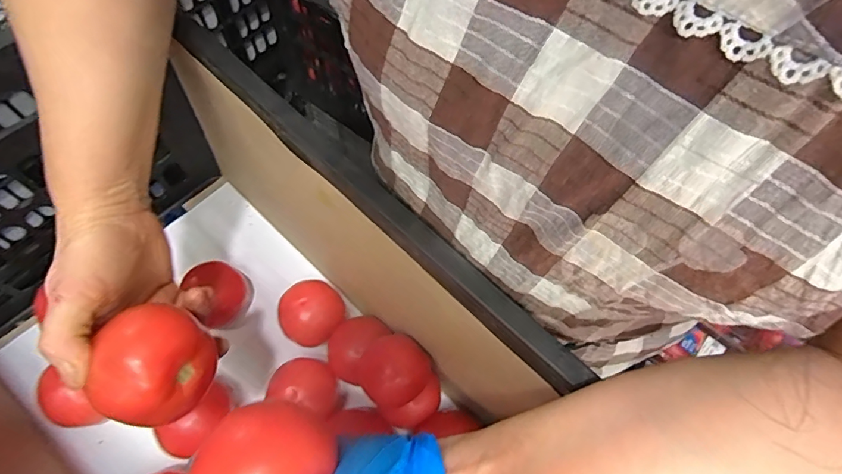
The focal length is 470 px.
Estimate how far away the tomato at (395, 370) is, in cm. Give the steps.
Endpoints: (395, 333), (395, 408)
True size ≈ 6.9 cm
Apparent size = 408 - 333 = 75 px
Distance = focal length * true size / apparent size = 470 * 6.9 / 75 = 43.2 cm
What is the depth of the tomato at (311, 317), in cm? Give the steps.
Endpoints: (277, 313), (346, 313)
True size ≈ 7.1 cm
Apparent size = 346 - 277 = 69 px
Distance = focal length * true size / apparent size = 470 * 7.1 / 69 = 48.4 cm
